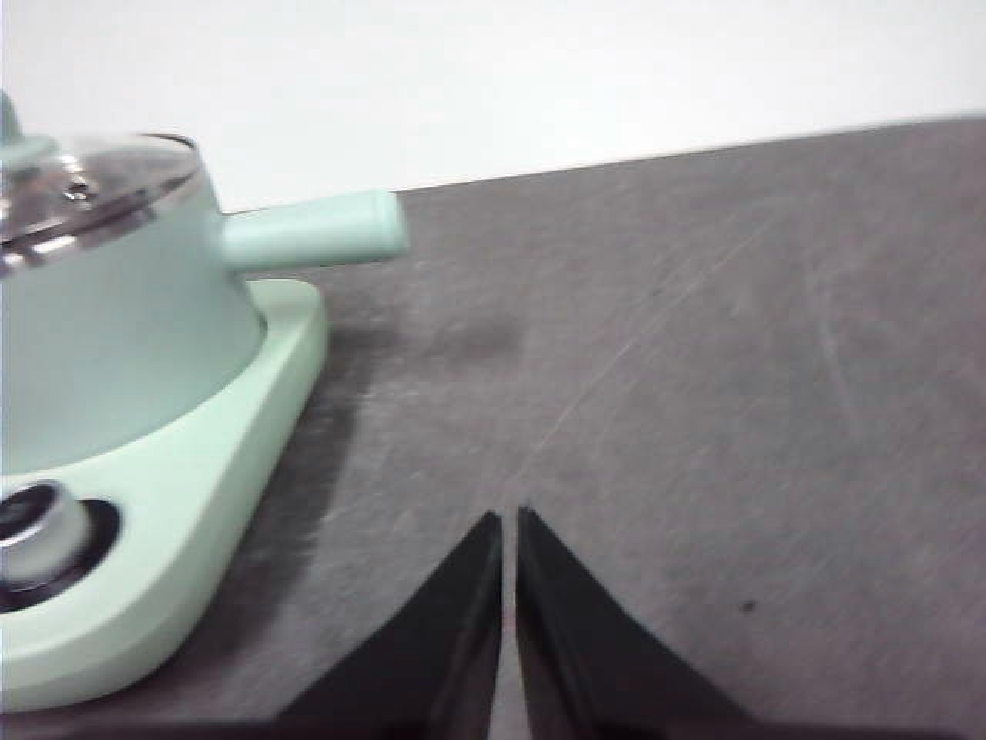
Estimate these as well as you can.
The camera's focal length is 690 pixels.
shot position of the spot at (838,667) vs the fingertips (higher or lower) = lower
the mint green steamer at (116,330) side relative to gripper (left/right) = left
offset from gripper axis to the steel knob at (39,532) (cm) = 15.0 left, then 5.8 down
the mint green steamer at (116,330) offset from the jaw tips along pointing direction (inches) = 6.0
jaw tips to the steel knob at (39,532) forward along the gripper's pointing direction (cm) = 8.5
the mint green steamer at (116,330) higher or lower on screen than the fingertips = higher
